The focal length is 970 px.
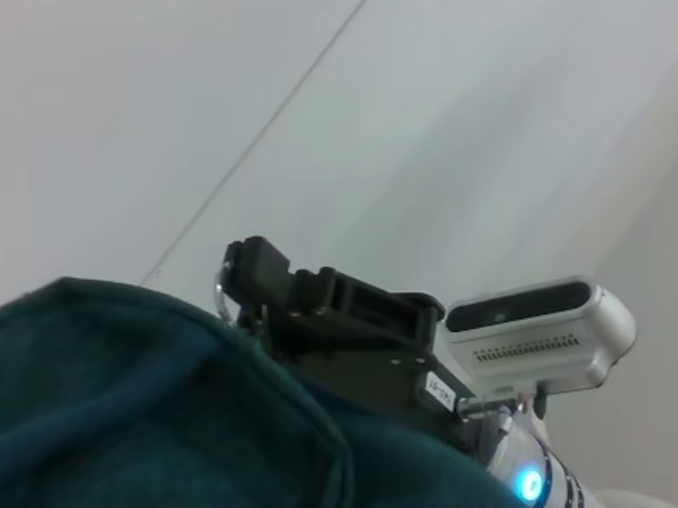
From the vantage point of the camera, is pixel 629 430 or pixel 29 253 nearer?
pixel 29 253

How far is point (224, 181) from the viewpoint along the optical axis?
747mm

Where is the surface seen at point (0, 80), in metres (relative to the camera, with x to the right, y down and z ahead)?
(-0.186, -0.096, 0.540)

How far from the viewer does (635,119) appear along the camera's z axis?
1509 millimetres

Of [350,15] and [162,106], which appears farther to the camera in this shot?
[350,15]

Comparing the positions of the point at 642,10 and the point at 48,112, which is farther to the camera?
the point at 642,10

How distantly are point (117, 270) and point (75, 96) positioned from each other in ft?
0.521

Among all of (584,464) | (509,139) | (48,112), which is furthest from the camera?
(584,464)

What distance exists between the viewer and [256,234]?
822 millimetres

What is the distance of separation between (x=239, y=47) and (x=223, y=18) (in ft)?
0.106

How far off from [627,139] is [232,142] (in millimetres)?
969

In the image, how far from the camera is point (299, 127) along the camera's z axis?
79.0cm

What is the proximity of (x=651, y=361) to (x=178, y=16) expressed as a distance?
54.20 inches

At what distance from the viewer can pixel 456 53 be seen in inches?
36.66

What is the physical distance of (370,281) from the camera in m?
1.050

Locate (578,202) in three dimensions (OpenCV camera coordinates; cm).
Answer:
(36.6, -7.9, 150.2)

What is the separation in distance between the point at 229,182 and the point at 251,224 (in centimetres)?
6.6

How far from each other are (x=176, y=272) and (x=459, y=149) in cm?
40.6

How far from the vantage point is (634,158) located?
162.6cm

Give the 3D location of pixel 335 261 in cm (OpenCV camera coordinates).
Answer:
(-0.4, 0.7, 96.2)

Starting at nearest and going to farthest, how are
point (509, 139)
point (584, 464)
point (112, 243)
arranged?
point (112, 243)
point (509, 139)
point (584, 464)

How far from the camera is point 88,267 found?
679mm

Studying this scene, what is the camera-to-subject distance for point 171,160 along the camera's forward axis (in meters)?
0.685
